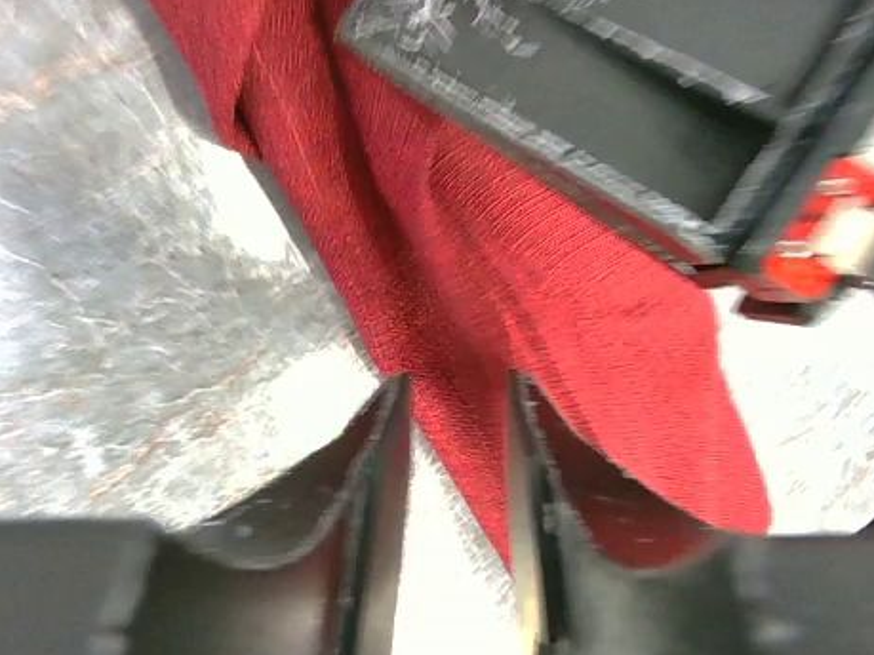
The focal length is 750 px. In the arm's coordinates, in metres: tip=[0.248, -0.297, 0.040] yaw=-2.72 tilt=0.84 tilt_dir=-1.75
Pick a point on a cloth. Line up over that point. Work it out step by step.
Cloth: pixel (469, 273)
Going straight down, the gripper lands at: (388, 355)
Offset right in the image ≈ 0.018 m
Offset up in the image ≈ 0.019 m
Image right, in the arm's axes = (cos(yaw), sin(yaw)) = (cos(-2.72), sin(-2.72)) = (-0.912, -0.409)
Image up, in the arm's axes = (-sin(yaw), cos(yaw)) = (0.409, -0.912)
Move = offset right × image right + offset up × image up = 0.018 × (-0.912, -0.409) + 0.019 × (0.409, -0.912) = (-0.009, -0.025) m
Target = tip + move = (0.248, -0.297) + (-0.009, -0.025) = (0.239, -0.322) m
Distance to move = √((-0.009)² + (-0.025)²) = 0.027 m
Already lined up (within 0.02 m)? 0.027 ≥ 0.02, so no
